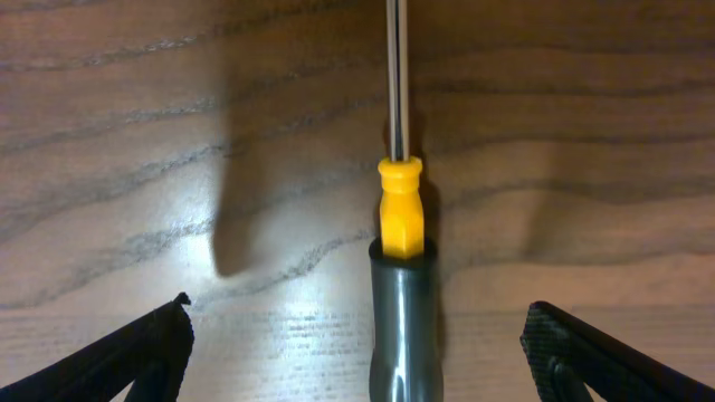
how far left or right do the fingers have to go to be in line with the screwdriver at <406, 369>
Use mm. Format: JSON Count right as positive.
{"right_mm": 15}

